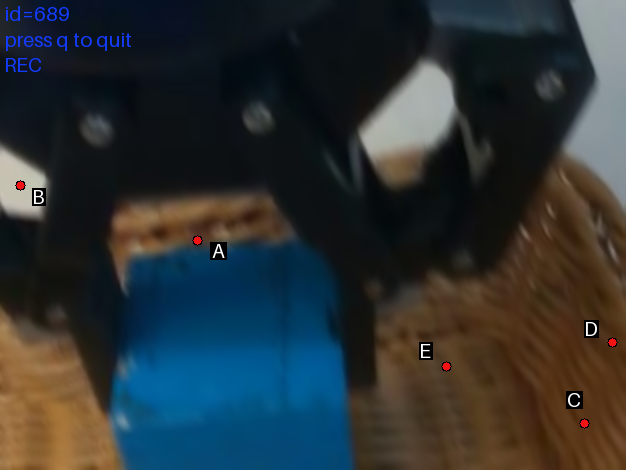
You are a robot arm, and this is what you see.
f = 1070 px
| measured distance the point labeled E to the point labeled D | 2.5 in |
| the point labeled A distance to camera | 12.2 in |
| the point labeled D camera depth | 10.7 in |
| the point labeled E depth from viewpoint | 12.8 in |
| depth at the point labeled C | 11.2 in |
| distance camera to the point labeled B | 16.3 in |
